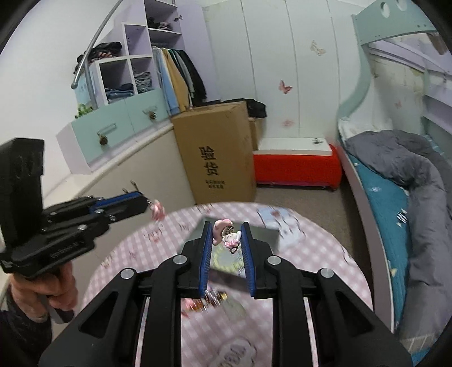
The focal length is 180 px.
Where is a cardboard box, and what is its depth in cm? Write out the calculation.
Position in the image: (256, 128)
Edges: (256, 118), (256, 150)
Size in pixels = 150 - 118 = 32 px
Actual size: about 26.6 cm
Distance from the camera = focal length * actual size / size in pixels = 180 * 26.6 / 32 = 149.6 cm
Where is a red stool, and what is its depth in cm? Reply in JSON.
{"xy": [272, 168], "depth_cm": 142.9}
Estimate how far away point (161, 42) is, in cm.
114.9
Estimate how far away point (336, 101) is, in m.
1.201
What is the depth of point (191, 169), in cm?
125.5
